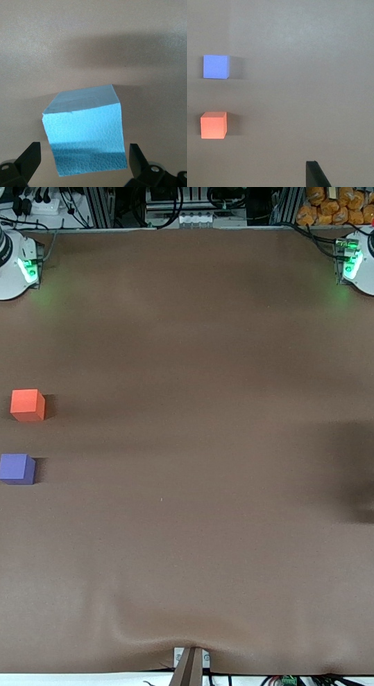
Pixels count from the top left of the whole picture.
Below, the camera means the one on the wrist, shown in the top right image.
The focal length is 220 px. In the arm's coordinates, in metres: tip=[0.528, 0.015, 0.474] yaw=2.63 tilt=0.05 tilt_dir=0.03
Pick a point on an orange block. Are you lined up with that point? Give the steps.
Orange block: pixel (213, 125)
Where the gripper would land: (256, 83)
Offset right in the image ≈ -0.116 m
Offset up in the image ≈ -0.105 m
Image right, in the arm's axes = (cos(yaw), sin(yaw)) = (cos(2.63), sin(2.63)) = (-0.872, 0.490)
Image up, in the arm's axes = (-sin(yaw), cos(yaw)) = (-0.490, -0.872)
Move = offset right × image right + offset up × image up = -0.116 × (-0.872, 0.490) + (-0.105) × (-0.490, -0.872) = (0.153, 0.035) m
Target = tip + move = (0.528, 0.015) + (0.153, 0.035) = (0.681, 0.050) m
Distance to move = √(0.153² + 0.035²) = 0.157 m
Lined up (within 0.02 m)? 0.157 ≥ 0.02, so no
